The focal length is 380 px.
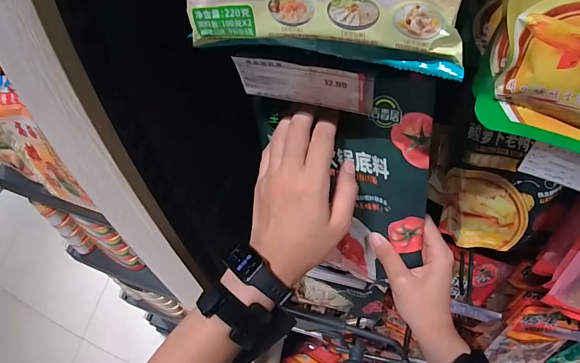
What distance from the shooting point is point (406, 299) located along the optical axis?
1.059ft

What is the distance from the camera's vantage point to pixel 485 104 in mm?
210

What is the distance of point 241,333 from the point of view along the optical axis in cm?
26.8

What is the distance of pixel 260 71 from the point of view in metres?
0.270

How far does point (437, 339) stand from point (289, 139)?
223 mm

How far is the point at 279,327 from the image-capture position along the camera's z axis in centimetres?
32.2

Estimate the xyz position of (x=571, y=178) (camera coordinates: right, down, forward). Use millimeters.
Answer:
(206, -11, 225)

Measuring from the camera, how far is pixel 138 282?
75.4 centimetres

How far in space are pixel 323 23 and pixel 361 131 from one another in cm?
13.3

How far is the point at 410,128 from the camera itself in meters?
0.275

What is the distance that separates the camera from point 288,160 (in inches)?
11.63

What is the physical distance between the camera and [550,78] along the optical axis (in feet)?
0.579

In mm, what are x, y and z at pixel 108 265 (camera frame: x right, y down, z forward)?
(-413, 170, 766)

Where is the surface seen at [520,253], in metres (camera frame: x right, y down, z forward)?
(0.367, 0.105, 0.516)

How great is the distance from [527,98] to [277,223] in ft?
0.661
